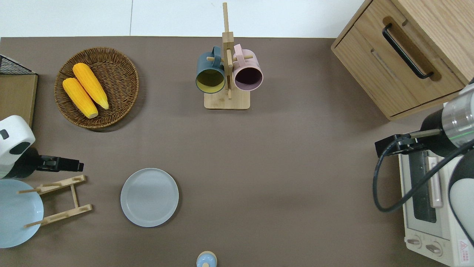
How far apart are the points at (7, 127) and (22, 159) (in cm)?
7.0
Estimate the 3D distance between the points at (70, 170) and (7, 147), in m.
0.139
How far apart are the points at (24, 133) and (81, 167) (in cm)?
18.4
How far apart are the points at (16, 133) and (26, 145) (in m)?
0.026
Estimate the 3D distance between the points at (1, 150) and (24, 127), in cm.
5.2
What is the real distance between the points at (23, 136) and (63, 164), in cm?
11.3
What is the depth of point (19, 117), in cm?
48.6
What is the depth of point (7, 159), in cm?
46.2
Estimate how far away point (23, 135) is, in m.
0.466
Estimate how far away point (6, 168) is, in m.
0.473
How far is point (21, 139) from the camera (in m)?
0.465
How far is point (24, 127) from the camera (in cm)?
47.5
